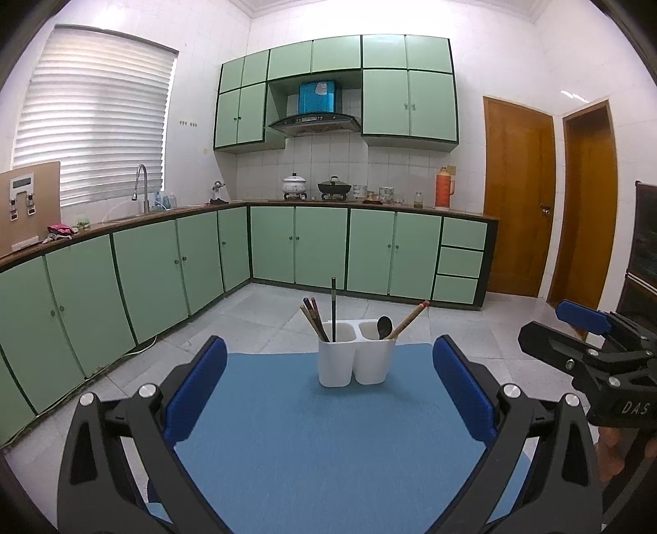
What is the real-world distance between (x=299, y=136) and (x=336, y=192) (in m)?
0.857

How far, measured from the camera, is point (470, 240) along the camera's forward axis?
5.632 feet

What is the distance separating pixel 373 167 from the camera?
2.294 meters

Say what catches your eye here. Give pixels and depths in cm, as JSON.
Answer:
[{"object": "white holder", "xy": [356, 362], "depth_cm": 46.9}, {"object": "blue mat", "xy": [329, 444], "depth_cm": 34.0}]

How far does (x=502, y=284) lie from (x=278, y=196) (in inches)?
103.12

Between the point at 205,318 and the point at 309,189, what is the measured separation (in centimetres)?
163.6

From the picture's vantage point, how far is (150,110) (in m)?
1.365

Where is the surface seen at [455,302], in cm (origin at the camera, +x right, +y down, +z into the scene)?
(103.1, 27.2, 189.0)

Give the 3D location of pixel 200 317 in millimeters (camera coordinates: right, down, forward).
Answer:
(-962, 357, 1670)

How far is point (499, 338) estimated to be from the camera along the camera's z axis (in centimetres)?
144.9

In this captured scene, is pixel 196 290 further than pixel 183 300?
Yes

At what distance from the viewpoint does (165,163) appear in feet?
5.560

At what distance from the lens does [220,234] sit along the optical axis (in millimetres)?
1863

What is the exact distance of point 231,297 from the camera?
6.745ft

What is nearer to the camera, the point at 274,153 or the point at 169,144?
the point at 169,144

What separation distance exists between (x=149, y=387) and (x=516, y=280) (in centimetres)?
293.6

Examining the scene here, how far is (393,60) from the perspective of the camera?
1.515 metres
